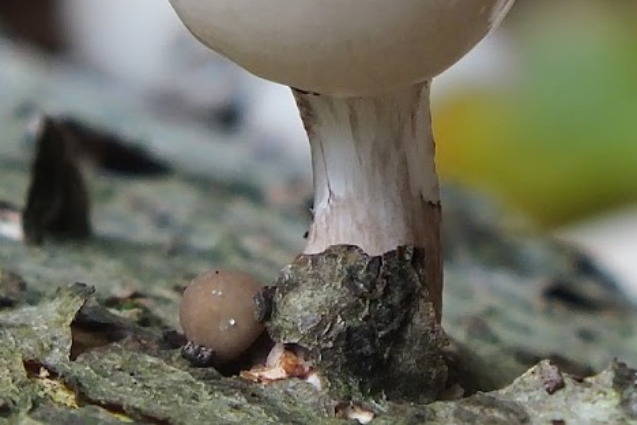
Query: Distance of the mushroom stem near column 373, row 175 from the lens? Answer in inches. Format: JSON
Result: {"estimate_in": 4.2}
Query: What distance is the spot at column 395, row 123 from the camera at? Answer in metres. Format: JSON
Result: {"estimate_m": 0.106}
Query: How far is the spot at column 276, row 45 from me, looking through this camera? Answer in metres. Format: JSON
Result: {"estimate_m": 0.097}
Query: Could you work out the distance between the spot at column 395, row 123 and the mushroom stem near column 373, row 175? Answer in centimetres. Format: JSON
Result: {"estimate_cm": 0.3}
